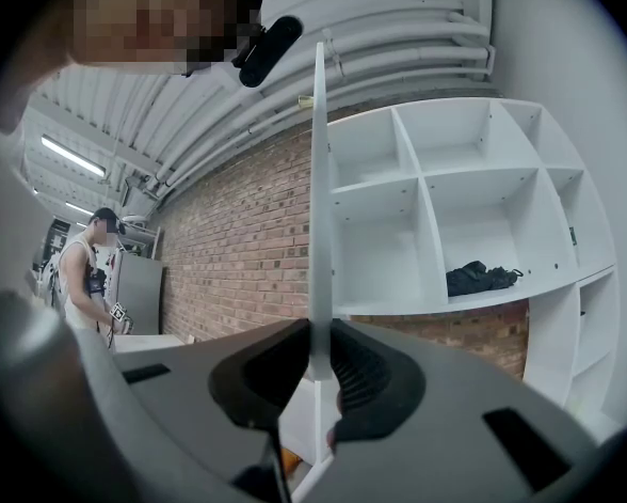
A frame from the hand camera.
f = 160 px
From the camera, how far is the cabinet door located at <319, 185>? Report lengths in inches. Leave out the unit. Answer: 4.9
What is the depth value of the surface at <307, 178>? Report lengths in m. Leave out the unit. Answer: 0.898
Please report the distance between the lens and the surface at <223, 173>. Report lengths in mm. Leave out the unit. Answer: 1387
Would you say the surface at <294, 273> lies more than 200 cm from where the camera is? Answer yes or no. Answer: no
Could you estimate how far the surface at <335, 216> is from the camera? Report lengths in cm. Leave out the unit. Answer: 57.3
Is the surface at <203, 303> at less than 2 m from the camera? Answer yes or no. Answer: yes
